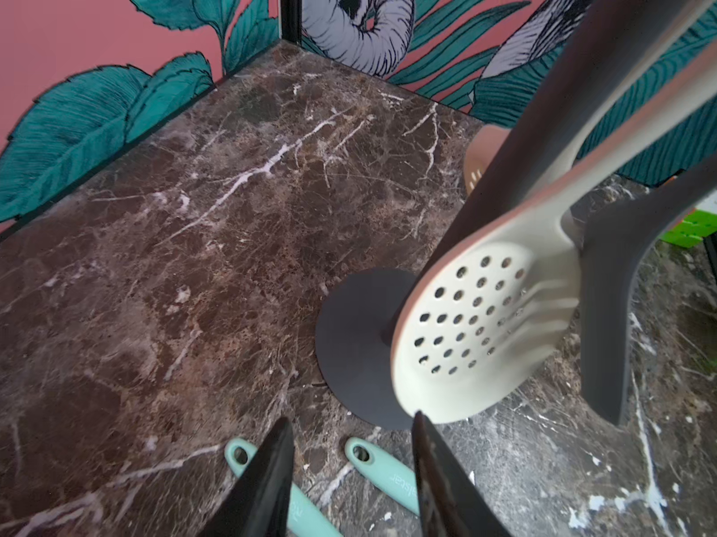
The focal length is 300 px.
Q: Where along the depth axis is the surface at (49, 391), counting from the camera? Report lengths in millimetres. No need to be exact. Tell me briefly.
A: Around 218 millimeters.
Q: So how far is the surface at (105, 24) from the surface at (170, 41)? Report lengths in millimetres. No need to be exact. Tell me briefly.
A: 84 millimeters
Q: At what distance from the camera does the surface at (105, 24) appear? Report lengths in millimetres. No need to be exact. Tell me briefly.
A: 309 millimeters from the camera.
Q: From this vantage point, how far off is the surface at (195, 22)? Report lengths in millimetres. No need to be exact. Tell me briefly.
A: The depth is 405 millimeters.
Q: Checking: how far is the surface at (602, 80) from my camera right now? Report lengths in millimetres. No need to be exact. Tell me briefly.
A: Estimated at 89 millimeters.
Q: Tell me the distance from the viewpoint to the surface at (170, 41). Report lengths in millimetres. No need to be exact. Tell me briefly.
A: Depth: 382 millimeters.
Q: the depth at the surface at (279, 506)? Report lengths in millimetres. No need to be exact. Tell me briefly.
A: 80 millimeters.
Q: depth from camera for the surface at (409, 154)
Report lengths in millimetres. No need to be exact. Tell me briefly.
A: 422 millimeters.
